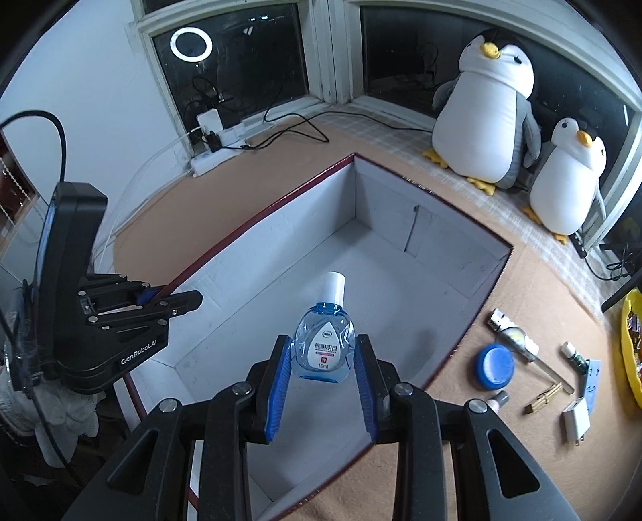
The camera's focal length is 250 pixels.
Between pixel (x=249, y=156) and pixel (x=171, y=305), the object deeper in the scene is pixel (x=249, y=156).
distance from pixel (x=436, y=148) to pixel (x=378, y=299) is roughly 324 mm
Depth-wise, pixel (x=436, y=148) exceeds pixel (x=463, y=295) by 121 mm.
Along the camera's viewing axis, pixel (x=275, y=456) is 191 mm out.
